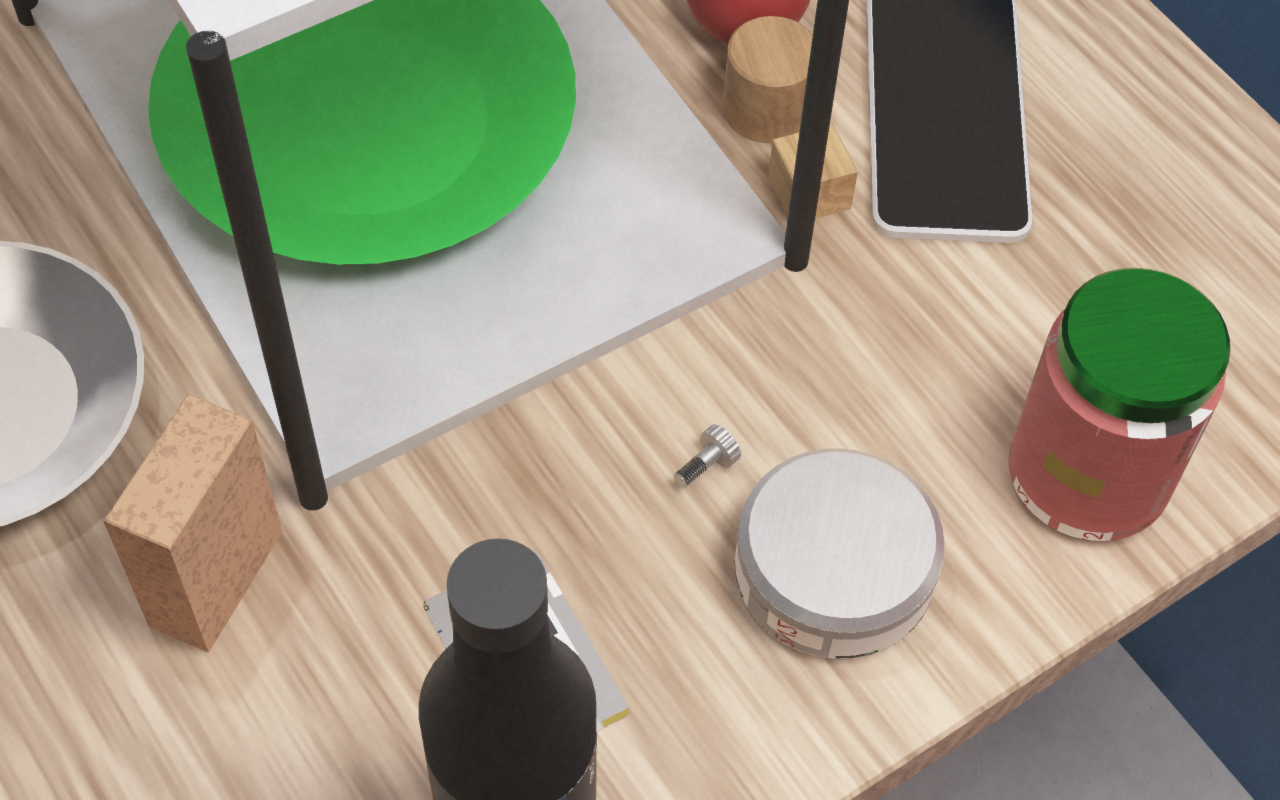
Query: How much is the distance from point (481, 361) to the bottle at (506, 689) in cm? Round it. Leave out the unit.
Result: 29
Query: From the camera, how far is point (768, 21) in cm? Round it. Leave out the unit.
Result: 98
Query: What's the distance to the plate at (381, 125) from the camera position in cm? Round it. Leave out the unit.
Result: 98
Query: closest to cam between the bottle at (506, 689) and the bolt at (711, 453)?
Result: bottle
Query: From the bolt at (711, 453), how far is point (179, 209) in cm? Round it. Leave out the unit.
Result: 28
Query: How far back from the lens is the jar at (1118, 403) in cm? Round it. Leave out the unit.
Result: 80
